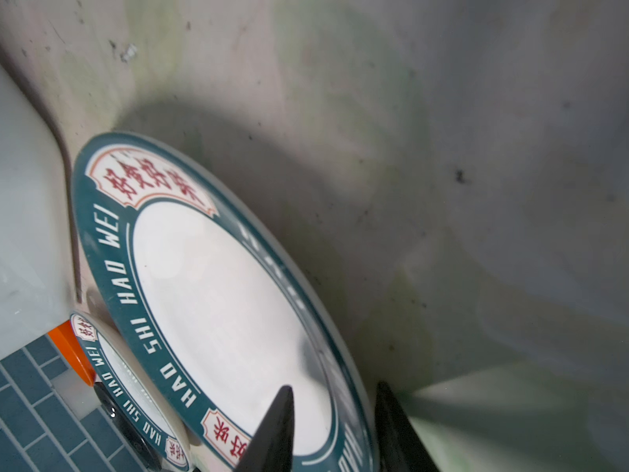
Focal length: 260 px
The distance from the camera to the spot at pixel 525,189 is 5cm.
Between the spot at pixel 458,330 and the spot at pixel 168,384, the one that comes first in depth is the spot at pixel 458,330.
Seen from the camera, of the spot at pixel 108,294 and the spot at pixel 502,142 the further one is the spot at pixel 108,294.
The distance between the lens and the spot at pixel 265,423 is 7cm.
